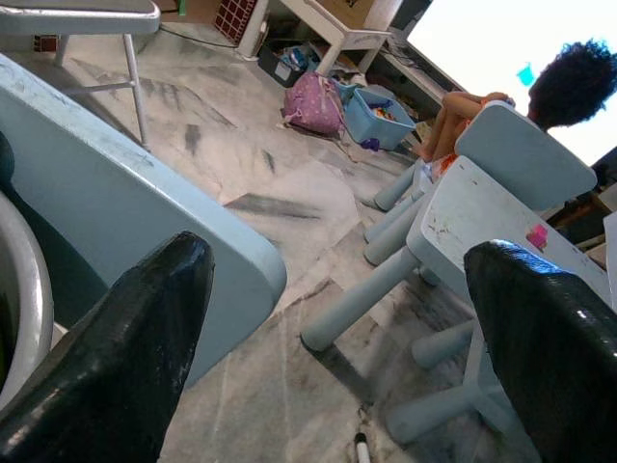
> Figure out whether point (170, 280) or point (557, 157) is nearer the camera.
point (170, 280)
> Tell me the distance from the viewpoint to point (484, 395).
approx. 84.5 centimetres
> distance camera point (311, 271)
approx. 122.4 centimetres
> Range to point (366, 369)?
approx. 108.9 centimetres
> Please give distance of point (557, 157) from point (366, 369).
approx. 80.1 centimetres
